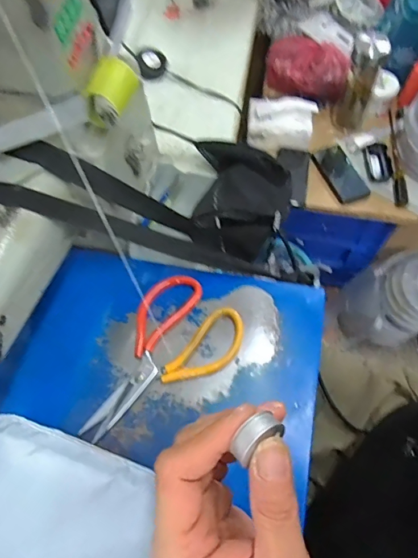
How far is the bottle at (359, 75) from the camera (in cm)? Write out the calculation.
Edge pixels: (376, 31), (345, 132)
Physical size ≈ 24.2 cm
Size in the image = √((376 - 345)² + (132 - 31)²) = 106 px
Focal length ≈ 420 px
Distance from the camera = focal length × physical size / size in the image = 420 × 24.2 / 106 = 95.9 cm
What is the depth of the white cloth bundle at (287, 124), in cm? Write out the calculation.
Edge pixels: (247, 124), (313, 124)
Physical size ≈ 14.7 cm
Size in the image = 313 - 247 = 66 px
Distance from the camera = focal length × physical size / size in the image = 420 × 14.7 / 66 = 93.5 cm
